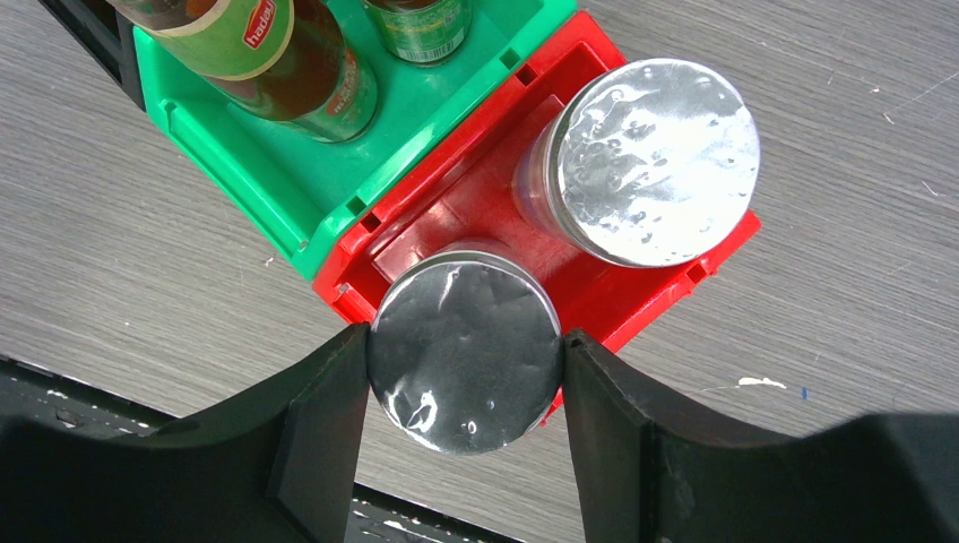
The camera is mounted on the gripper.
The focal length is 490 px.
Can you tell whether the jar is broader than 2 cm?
yes
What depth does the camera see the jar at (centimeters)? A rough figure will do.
13
